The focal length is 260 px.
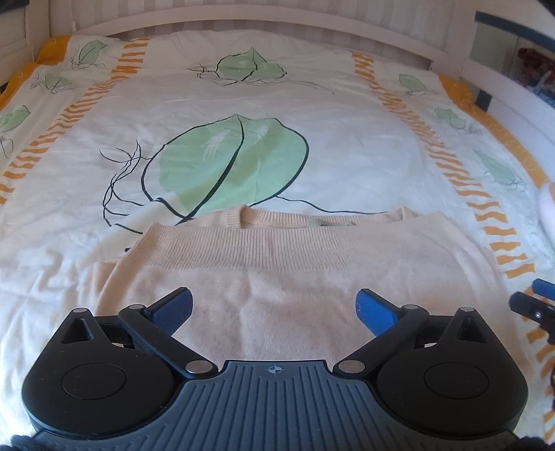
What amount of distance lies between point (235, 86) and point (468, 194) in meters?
0.559

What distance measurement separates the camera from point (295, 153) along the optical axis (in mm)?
345

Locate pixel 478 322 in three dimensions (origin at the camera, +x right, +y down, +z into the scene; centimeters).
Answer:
(7.6, 3.4, 7.0)

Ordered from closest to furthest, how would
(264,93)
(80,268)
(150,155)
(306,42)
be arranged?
(80,268) → (150,155) → (264,93) → (306,42)

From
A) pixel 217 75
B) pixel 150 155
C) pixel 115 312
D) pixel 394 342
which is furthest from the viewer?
pixel 217 75

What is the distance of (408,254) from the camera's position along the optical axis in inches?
8.98

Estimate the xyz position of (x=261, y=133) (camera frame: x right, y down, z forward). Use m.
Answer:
(-0.020, -0.153, 0.379)

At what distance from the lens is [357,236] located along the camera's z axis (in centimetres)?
24.3

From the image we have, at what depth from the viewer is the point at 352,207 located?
0.915ft

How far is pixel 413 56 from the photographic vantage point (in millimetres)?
845

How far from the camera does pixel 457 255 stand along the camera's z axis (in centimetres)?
23.2

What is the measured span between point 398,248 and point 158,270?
22.2cm

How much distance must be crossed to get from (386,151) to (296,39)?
66.9cm

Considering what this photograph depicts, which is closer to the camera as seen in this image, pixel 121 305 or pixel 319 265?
pixel 121 305

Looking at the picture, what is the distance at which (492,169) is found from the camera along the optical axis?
43.7 centimetres

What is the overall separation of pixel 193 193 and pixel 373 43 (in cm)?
107.5

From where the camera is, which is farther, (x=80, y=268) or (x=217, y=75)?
(x=217, y=75)

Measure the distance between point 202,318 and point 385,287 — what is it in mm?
149

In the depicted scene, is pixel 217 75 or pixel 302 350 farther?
pixel 217 75

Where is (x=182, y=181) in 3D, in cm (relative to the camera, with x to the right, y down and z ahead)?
(-11.3, -6.2, 30.0)

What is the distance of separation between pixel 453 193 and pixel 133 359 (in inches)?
17.58

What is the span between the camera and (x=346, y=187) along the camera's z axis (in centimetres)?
30.2

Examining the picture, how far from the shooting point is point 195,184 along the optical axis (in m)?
0.284
